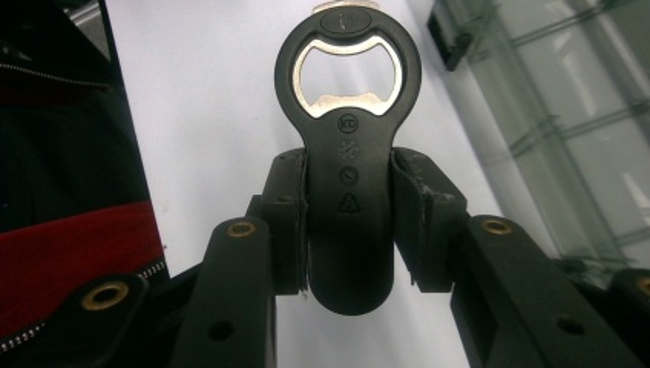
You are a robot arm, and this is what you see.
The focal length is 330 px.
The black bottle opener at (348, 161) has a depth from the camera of 8.8cm.
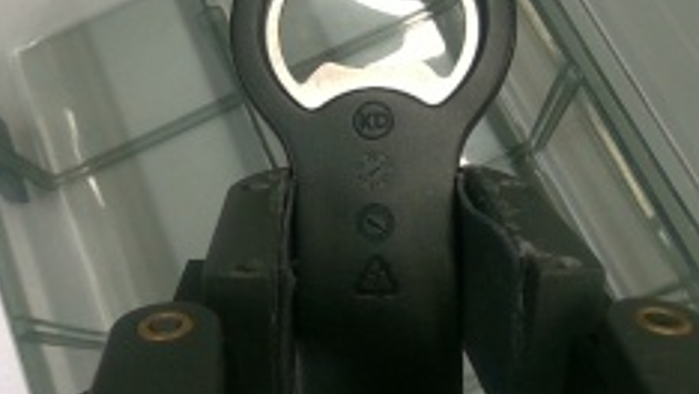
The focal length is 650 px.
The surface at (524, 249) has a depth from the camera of 7.6cm.
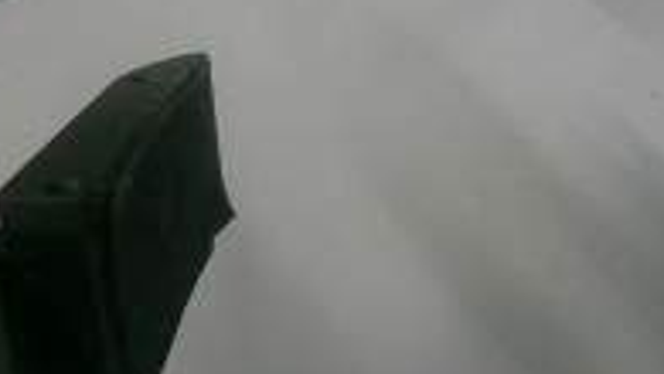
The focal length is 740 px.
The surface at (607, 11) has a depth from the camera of 13.1cm.
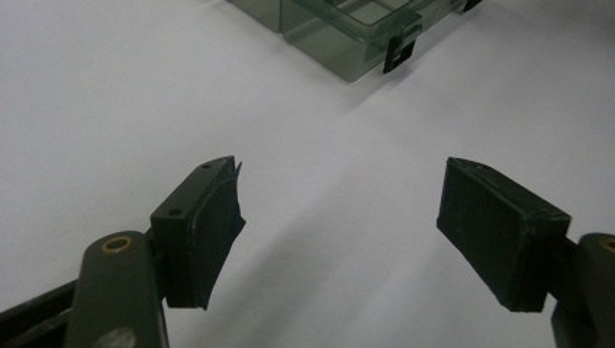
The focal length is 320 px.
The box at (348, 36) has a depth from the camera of 18.0cm.
